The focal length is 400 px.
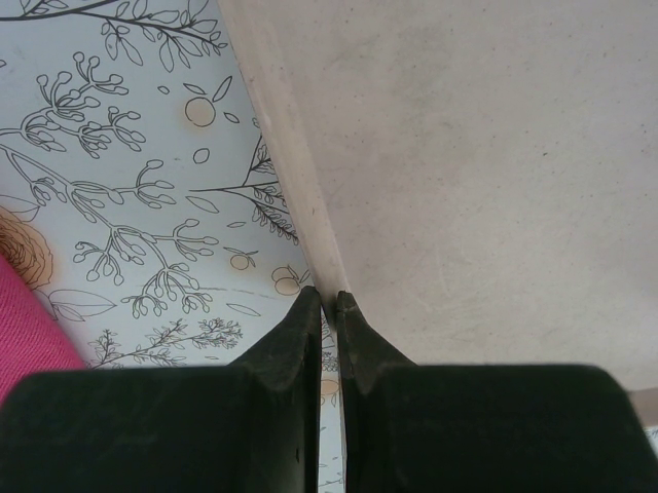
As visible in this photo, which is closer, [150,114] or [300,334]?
[300,334]

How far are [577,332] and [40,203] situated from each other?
8.34 inches

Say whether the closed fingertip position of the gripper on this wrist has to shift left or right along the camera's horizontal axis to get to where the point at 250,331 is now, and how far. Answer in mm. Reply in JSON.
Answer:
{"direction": "left", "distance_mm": 32}

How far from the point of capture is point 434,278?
152mm

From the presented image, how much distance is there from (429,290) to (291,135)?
7.8 cm

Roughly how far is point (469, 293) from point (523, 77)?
7.8 centimetres

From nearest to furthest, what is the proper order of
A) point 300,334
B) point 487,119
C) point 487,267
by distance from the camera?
point 300,334 → point 487,119 → point 487,267

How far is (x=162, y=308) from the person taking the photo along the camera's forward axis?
0.162 metres

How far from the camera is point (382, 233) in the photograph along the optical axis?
0.141 m

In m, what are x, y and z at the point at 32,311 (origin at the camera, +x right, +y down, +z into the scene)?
(-0.111, 0.024, 0.151)

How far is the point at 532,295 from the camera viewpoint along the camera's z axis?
0.511ft

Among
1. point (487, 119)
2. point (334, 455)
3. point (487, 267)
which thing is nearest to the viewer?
point (487, 119)

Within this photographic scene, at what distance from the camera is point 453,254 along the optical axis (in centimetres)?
14.5

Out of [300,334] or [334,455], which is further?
[334,455]

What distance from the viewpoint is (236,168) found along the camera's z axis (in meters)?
0.130

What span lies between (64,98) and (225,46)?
0.171 feet

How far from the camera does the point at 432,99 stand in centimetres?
11.8

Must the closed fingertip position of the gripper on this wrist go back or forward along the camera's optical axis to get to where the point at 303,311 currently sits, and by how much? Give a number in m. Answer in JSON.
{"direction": "back", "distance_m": 0.032}

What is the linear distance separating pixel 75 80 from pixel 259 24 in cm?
5.7

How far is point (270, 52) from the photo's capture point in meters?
0.111

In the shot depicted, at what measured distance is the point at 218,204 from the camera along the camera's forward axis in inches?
5.41

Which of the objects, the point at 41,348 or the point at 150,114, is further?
the point at 41,348

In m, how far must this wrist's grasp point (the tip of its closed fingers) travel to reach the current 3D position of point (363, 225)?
0.030

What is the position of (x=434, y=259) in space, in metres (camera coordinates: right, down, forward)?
(0.040, 0.004, 0.147)

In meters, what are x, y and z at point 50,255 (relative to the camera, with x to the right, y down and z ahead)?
(-0.102, 0.003, 0.149)

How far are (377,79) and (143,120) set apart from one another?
72mm

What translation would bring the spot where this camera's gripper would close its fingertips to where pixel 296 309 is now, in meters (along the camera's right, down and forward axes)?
(-0.010, 0.000, -0.030)
